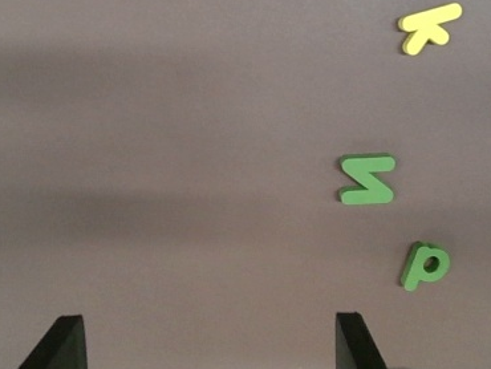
Which direction and how far sideways to align the fingertips with the green zigzag letter @ (361, 166), in inches?
=> Right by 3.2in.
What vertical offset, in the gripper frame, lies between the green zigzag letter @ (361, 166) and the gripper's approach axis, in inches?
=> Up by 1.1in.
Robot self-check: advance 10in in gripper direction; still short of the green zigzag letter @ (361, 166)? Return a boolean.
=> False
